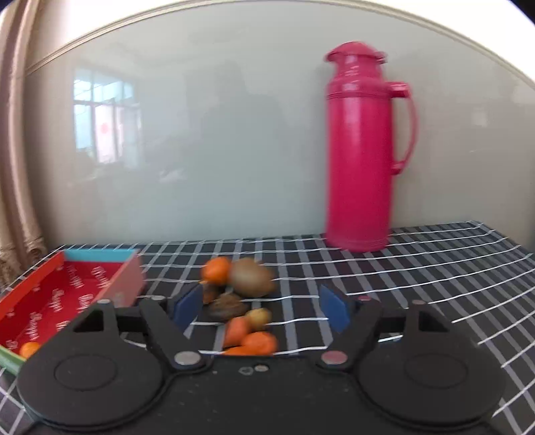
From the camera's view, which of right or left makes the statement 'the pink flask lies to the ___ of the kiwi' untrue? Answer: left
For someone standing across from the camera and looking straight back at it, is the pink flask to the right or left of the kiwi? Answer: left
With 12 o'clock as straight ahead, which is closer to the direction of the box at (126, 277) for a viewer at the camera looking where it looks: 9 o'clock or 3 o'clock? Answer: 9 o'clock
